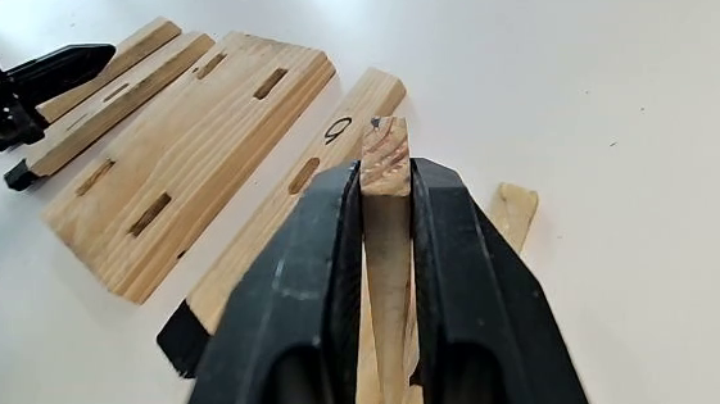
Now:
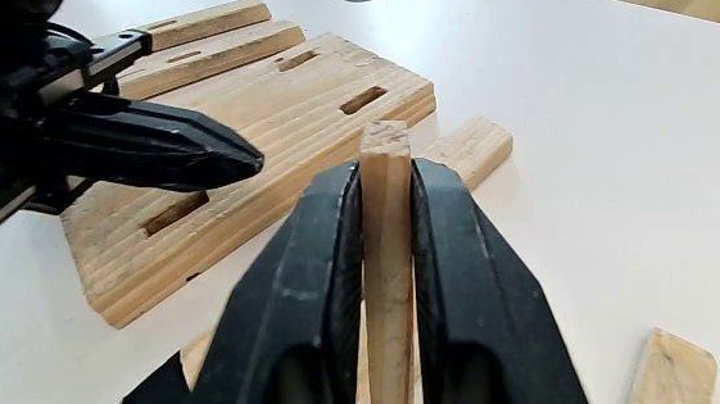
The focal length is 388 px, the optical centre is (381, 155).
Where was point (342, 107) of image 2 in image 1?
[255, 94]
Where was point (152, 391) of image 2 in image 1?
[175, 333]
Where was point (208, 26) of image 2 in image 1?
[128, 57]
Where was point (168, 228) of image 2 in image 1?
[149, 226]
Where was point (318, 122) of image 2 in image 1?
[239, 112]
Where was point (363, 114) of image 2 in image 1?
[273, 95]
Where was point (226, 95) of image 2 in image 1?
[161, 114]
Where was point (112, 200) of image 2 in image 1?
[99, 222]
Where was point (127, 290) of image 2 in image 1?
[134, 277]
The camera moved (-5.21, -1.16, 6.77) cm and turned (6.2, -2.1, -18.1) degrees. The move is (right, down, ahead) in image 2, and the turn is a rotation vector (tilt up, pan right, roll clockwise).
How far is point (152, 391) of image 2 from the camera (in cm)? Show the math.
Same point in image 1: (175, 333)
Lens distortion: small
With the camera's turn undone = (175, 333) rotated by (-6.2, 2.1, 18.1) degrees = (131, 307)
Parallax in y = 307 - 391 = -84 px
Pixels from centre = 307 - 155 = 152 px
Depth = (focal length · move down - pixels from centre · move ahead) / parallax = (388 · (-1.16) - 152 · 6.77) / (-84) = (-450.08 - 1029.04) / (-84) = -1479.12 / (-84) = 17.6 cm
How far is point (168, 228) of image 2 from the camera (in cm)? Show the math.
Same point in image 1: (149, 226)
Lens distortion: small
With the camera's turn undone = (149, 226) rotated by (-6.2, 2.1, 18.1) degrees = (147, 194)
Parallax in y = 194 - 228 = -34 px
Pixels from centre = 194 - 155 = 39 px
Depth = (focal length · move down - pixels from centre · move ahead) / parallax = (388 · (-1.16) - 39 · 6.77) / (-34) = (-450.08 - 264.03) / (-34) = -714.11 / (-34) = 21.0 cm
